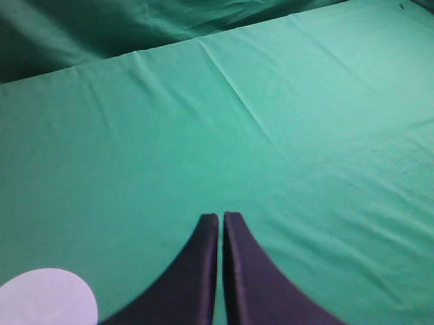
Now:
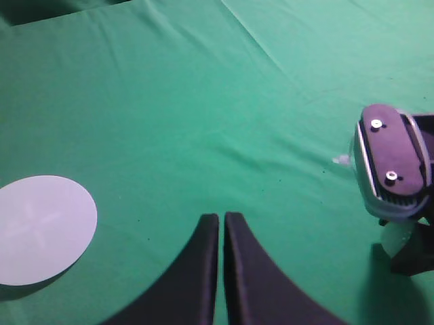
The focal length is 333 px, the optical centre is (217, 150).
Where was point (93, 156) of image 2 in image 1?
[89, 243]
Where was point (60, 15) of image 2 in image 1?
[47, 69]
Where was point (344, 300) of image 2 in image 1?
out of view
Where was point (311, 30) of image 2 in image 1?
[298, 94]
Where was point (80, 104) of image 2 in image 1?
[73, 180]
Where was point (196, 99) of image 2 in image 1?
[189, 173]
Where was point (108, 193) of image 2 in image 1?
[105, 287]
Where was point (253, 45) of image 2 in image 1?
[243, 110]
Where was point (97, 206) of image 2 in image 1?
[95, 302]
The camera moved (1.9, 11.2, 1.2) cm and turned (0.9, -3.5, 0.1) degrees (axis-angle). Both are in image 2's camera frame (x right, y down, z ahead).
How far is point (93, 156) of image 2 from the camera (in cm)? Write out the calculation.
Same point in image 1: (89, 243)
Lens distortion: small
With the camera's turn undone = (89, 243) rotated by (-0.9, 3.5, -0.1) degrees = (111, 247)
Parallax in y = 247 - 156 = 91 px
Pixels from centre = 247 - 150 = 97 px
Depth = (focal length * move down - pixels from centre * move ahead) / parallax = (333 * 11.2 - 97 * 1.2) / 91 = (3729.6 - 116.4) / 91 = 3613.2 / 91 = 39.7 cm
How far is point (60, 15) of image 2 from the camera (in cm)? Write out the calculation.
Same point in image 1: (47, 69)
Lens distortion: small
With the camera's turn undone = (47, 69) rotated by (-0.9, 3.5, -0.1) degrees = (72, 77)
Parallax in y = 77 - 15 = 62 px
Pixels from centre = 77 - 150 = -73 px
Depth = (focal length * move down - pixels from centre * move ahead) / parallax = (333 * 11.2 - (-73) * 1.2) / 62 = (3729.6 - (-87.6)) / 62 = 3817.2 / 62 = 61.6 cm
